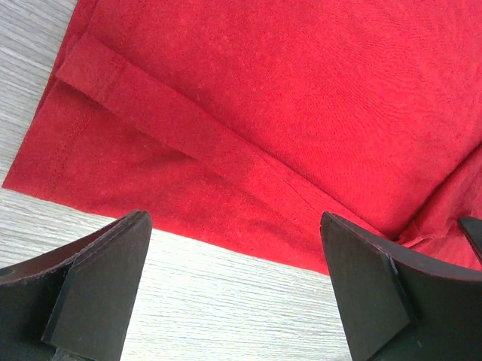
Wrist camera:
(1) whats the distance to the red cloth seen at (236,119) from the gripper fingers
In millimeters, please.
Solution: 104 millimeters
